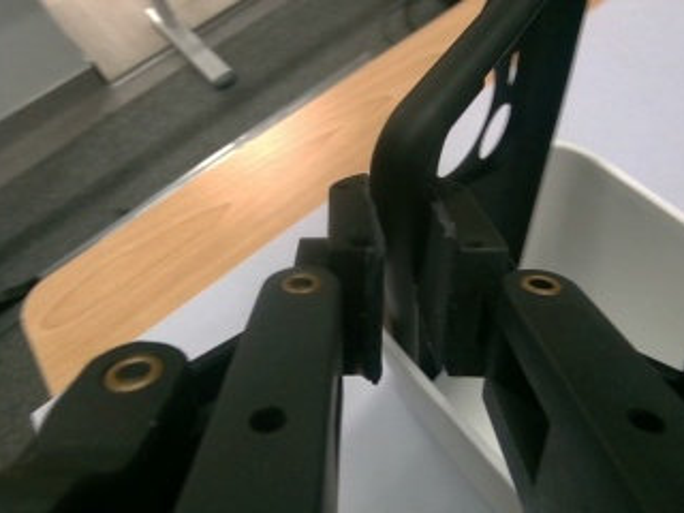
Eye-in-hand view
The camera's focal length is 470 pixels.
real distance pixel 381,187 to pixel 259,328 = 46 mm.
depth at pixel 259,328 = 71 mm.
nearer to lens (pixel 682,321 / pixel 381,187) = Pixel 381,187.
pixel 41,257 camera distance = 1227 mm.
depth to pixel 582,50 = 311 mm.
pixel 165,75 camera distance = 1524 mm.
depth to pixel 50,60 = 1415 mm.
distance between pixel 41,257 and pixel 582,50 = 1320 mm.
